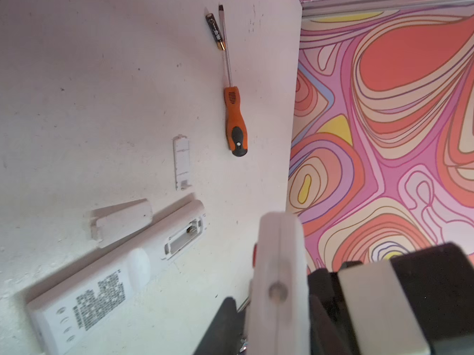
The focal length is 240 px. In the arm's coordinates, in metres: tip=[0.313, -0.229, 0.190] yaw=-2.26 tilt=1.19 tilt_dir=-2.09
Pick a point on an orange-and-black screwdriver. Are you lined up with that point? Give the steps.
Orange-and-black screwdriver: at (236, 122)
Going straight down, the gripper lands at: (14, 228)
Offset right in the image ≈ 0.260 m
Offset up in the image ≈ 0.041 m
Image right, in the arm's axes = (cos(yaw), sin(yaw)) = (cos(-2.26), sin(-2.26)) = (-0.636, -0.772)
Image up, in the arm's axes = (-sin(yaw), cos(yaw)) = (0.772, -0.636)
Move = offset right × image right + offset up × image up = 0.260 × (-0.636, -0.772) + 0.041 × (0.772, -0.636) = (-0.134, -0.227) m
Goal = tip + move = (0.313, -0.229) + (-0.134, -0.227) = (0.179, -0.456) m
Length of the move = √((-0.134)² + (-0.227)²) = 0.264 m
Lined up (within 0.02 m)? 0.264 ≥ 0.02, so no
